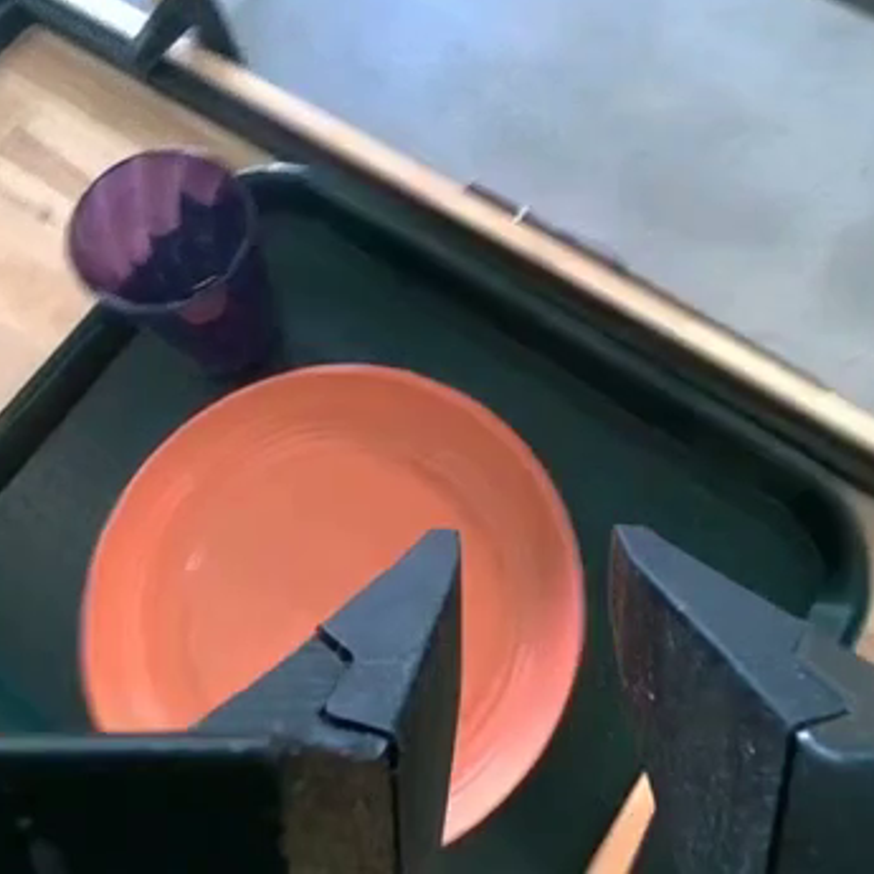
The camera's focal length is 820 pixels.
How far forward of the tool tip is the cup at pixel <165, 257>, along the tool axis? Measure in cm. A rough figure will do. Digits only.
35
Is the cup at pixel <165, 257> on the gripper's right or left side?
left
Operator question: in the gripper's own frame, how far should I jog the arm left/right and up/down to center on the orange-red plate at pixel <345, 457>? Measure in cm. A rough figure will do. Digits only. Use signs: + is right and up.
[-8, -12]
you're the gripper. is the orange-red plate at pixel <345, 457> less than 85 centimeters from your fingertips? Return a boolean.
True
